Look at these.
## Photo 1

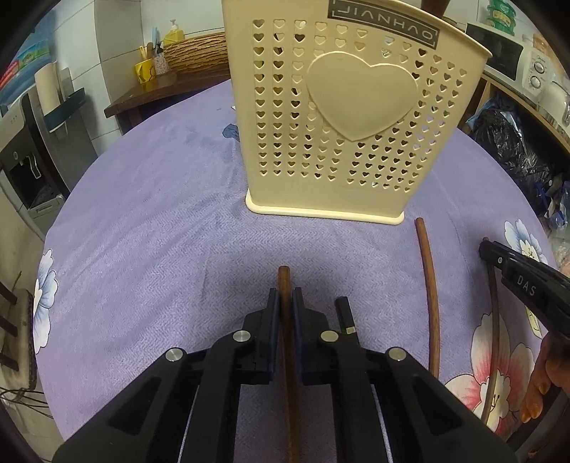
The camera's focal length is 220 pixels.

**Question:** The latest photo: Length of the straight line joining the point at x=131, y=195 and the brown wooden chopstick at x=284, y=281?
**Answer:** About 17.3 centimeters.

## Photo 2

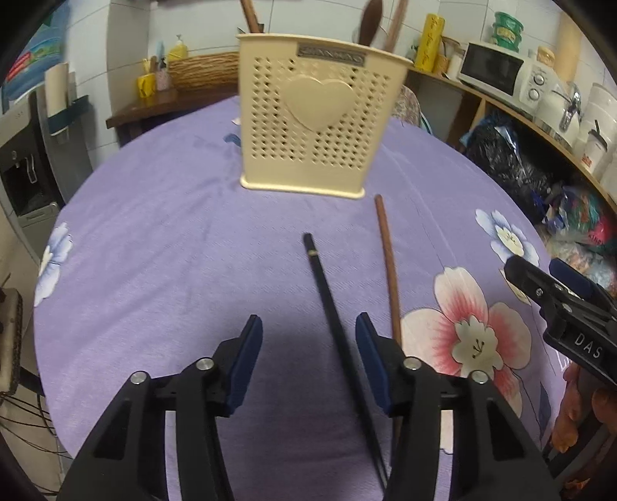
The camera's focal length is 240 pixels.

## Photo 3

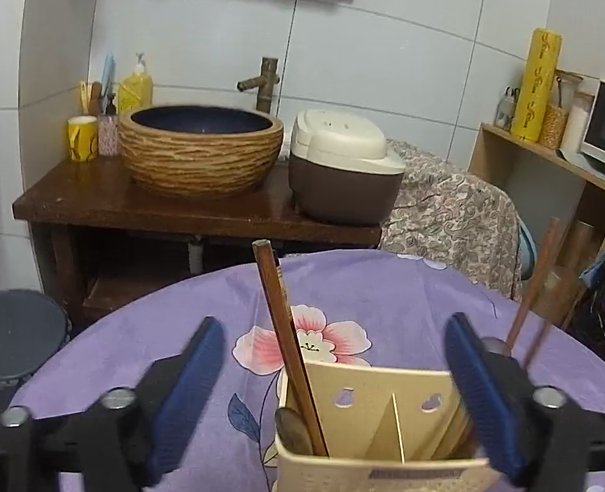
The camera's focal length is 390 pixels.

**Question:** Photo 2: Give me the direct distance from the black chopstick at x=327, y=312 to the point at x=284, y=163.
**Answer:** About 14.4 centimeters.

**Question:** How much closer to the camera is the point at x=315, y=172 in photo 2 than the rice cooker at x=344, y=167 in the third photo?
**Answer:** 47.2 centimeters.

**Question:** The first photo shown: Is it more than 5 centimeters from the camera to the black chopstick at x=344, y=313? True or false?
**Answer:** True.

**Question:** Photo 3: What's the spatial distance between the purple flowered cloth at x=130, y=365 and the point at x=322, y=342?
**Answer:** About 22.6 centimeters.

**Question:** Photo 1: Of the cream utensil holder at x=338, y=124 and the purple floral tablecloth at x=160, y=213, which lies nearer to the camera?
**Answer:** The cream utensil holder.

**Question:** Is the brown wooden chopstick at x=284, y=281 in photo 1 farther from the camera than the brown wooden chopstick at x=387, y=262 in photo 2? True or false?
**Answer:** False.

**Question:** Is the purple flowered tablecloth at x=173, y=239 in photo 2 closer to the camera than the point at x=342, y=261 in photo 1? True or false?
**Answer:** False.

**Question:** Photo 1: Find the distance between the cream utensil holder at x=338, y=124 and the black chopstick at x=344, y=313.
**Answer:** About 10.6 centimeters.

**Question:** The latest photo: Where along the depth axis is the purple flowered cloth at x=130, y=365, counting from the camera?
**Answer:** About 37.9 centimeters.

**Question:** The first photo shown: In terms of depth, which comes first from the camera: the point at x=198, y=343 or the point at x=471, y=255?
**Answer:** The point at x=198, y=343.

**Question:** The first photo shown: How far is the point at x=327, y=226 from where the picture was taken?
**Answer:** About 16.1 centimeters.

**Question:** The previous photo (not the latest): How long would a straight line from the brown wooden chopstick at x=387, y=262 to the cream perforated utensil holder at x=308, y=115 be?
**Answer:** About 14.0 centimeters.

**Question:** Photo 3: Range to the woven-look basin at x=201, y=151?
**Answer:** About 70.5 centimeters.

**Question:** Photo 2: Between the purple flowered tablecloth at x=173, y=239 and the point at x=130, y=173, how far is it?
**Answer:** About 16.4 centimeters.

